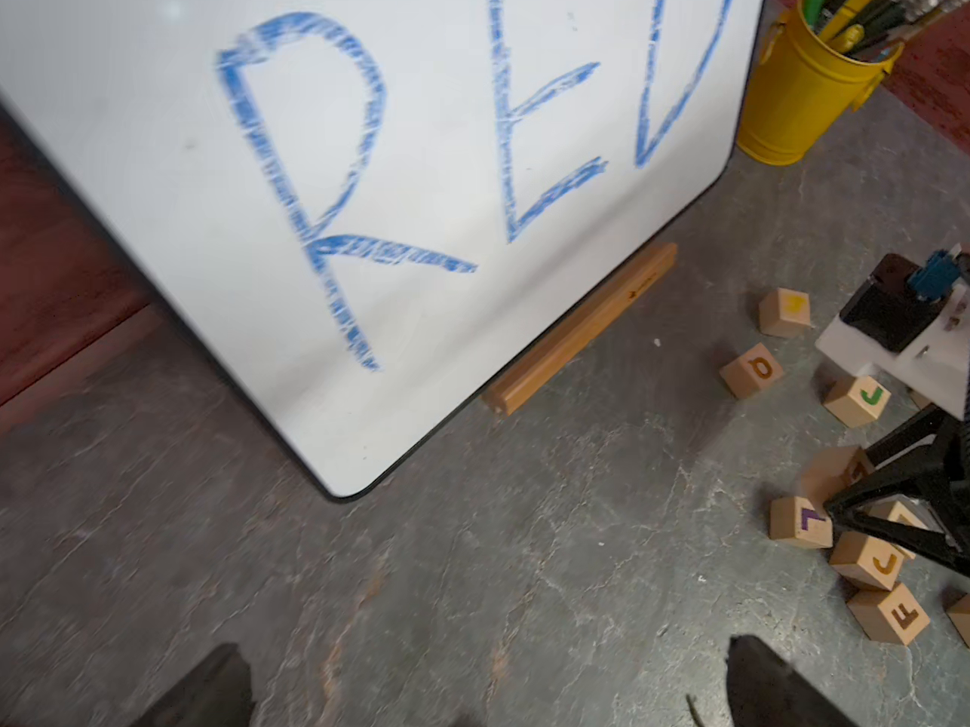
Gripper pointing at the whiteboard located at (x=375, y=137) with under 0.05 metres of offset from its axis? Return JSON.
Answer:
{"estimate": false}
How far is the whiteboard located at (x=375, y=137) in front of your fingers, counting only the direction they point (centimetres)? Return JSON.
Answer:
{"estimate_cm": 16.7}
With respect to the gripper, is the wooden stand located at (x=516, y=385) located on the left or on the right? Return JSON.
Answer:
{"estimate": "right"}
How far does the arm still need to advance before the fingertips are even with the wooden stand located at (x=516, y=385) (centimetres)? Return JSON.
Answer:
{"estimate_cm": 25.0}
